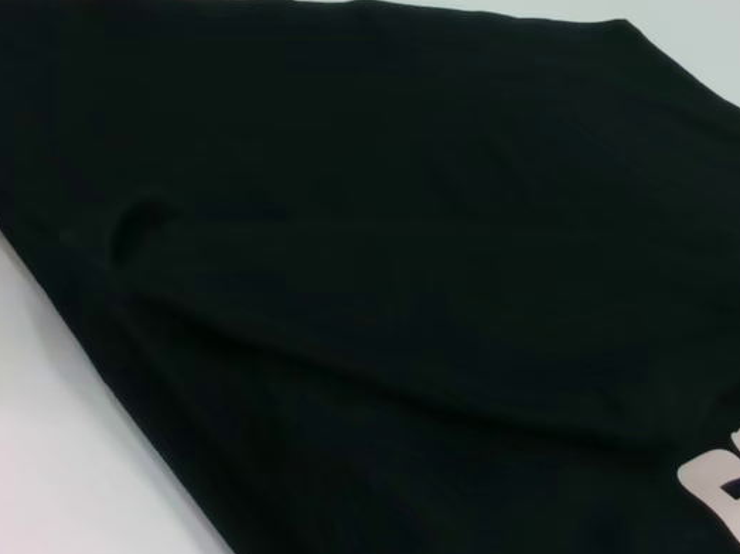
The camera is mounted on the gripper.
In camera coordinates, the surface at <364, 464> has a depth of 24.2 cm.
Seen from the camera, the surface at <50, 88> lies at a depth of 35.1 cm.
From the look of it, the surface at <74, 161> is 31.9 cm from the camera.
